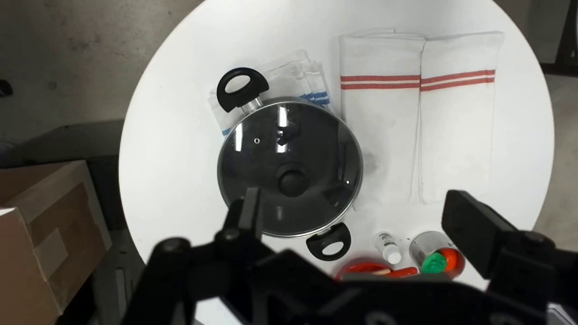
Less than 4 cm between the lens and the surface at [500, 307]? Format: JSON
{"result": false}

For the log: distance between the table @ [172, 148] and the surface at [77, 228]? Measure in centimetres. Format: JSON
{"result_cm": 37.6}

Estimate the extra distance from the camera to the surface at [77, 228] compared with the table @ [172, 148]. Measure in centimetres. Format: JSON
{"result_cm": 15.5}

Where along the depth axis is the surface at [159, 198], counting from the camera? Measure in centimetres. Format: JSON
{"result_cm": 69.0}

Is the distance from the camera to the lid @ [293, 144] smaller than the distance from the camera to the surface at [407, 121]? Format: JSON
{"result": true}

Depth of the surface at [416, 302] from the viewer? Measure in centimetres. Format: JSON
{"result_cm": 8.8}

